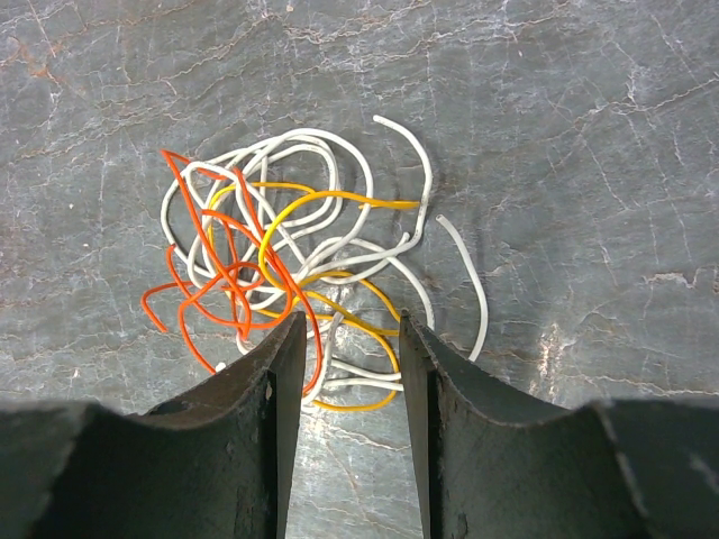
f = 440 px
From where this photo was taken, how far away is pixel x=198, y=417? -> 6.8 cm
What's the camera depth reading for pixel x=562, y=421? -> 4.0 cm
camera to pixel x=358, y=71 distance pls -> 19.9 cm
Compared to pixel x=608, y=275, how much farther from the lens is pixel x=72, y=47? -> 9.2 cm
